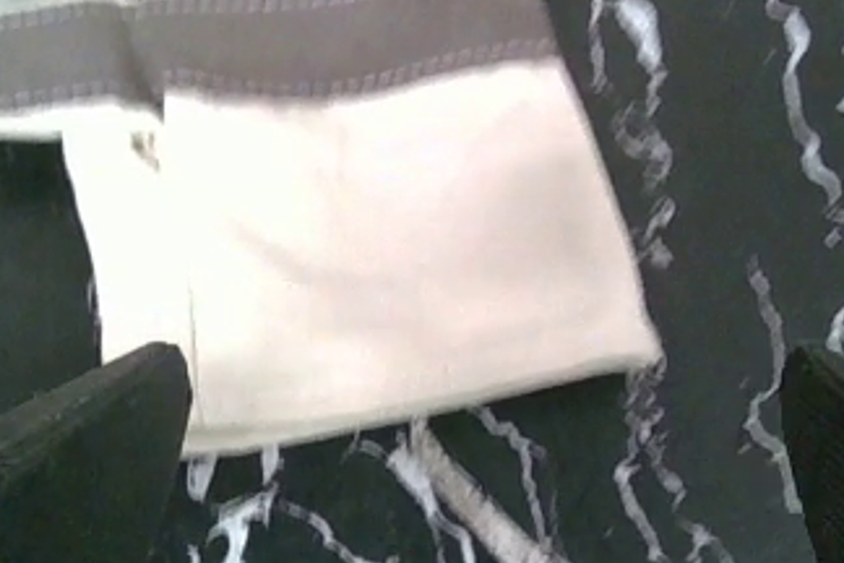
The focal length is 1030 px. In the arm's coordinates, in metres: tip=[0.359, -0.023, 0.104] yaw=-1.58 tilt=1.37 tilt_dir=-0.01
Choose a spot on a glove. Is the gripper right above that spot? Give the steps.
Glove: at (287, 63)
Spot straight below the gripper: (482, 515)
Offset right in the image ≈ -0.052 m
Offset up in the image ≈ 0.112 m
Image right, in the arm's axes = (cos(yaw), sin(yaw)) = (cos(-1.58), sin(-1.58)) = (-0.009, -1.000)
Image up, in the arm's axes = (-sin(yaw), cos(yaw)) = (1.000, -0.009)
Move = offset right * image right + offset up * image up = -0.052 * (-0.009, -1.000) + 0.112 * (1.000, -0.009) = (0.112, 0.051) m
New position = tip + move = (0.359, -0.023) + (0.112, 0.051) = (0.471, 0.028) m
Length of the move = sqrt(0.112^2 + 0.051^2) = 0.123 m
Lined up (within 0.02 m)? 0.123 >= 0.02, so no
